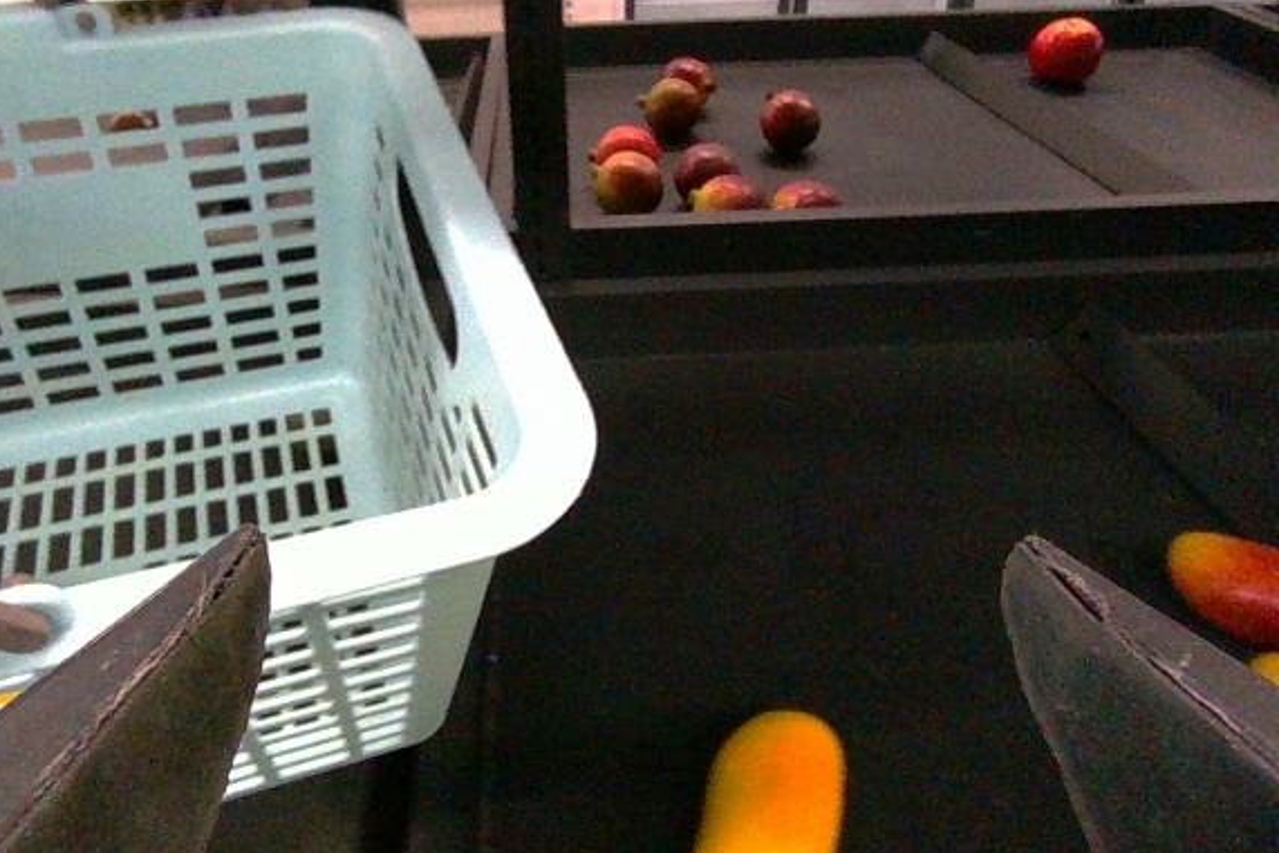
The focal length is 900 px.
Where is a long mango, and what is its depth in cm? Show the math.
Position in the image: (767, 816)
Opposite edges: (705, 793), (844, 820)
Size in the image = sqrt((844 - 705)^2 + (820 - 793)^2) = 142 px
Actual size: about 6.5 cm
Distance = focal length * actual size / size in the image = 900 * 6.5 / 142 = 41.2 cm
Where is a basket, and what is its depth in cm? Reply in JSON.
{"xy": [516, 379], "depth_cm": 22.8}
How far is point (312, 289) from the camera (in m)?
0.447
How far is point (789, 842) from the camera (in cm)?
38.2
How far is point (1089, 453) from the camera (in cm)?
70.8
